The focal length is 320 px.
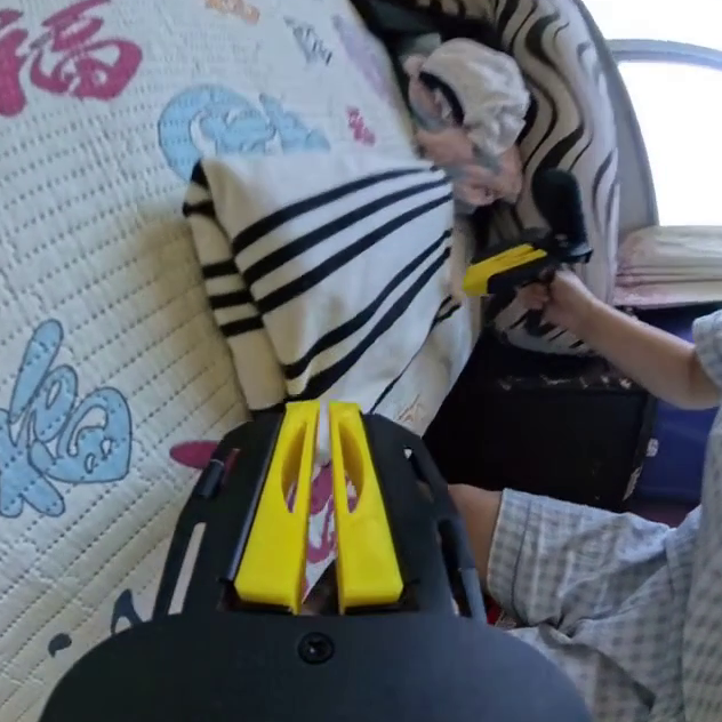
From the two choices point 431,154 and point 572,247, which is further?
point 431,154

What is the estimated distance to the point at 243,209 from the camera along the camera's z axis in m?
0.132

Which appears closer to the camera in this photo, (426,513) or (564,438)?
(426,513)

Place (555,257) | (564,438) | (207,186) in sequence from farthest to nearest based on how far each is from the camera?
(564,438) → (555,257) → (207,186)

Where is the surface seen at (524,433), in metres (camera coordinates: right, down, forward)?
(0.376, 0.155, 0.669)

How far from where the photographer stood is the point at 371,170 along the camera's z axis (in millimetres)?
197

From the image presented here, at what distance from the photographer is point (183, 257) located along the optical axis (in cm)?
14.4

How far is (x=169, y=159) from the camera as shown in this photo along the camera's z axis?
0.434ft

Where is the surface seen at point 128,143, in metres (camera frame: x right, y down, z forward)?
(-0.110, -0.114, 0.112)

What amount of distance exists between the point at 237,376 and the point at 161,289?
0.207 feet

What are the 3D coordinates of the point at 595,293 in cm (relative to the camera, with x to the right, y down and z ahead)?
(44.1, -13.6, 51.3)

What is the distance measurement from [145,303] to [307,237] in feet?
0.274

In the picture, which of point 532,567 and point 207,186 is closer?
point 207,186

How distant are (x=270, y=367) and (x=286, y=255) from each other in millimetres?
58

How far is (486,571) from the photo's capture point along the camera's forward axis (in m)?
0.325

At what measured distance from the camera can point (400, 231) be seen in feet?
0.704

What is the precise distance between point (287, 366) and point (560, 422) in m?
0.668

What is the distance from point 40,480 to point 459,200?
56.5 centimetres

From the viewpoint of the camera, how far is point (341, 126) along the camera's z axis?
0.260 meters

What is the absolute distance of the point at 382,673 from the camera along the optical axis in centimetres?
3.7

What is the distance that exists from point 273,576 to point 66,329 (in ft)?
0.418

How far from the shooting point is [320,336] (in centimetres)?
16.2

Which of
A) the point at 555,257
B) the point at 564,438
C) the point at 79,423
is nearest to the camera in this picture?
the point at 79,423
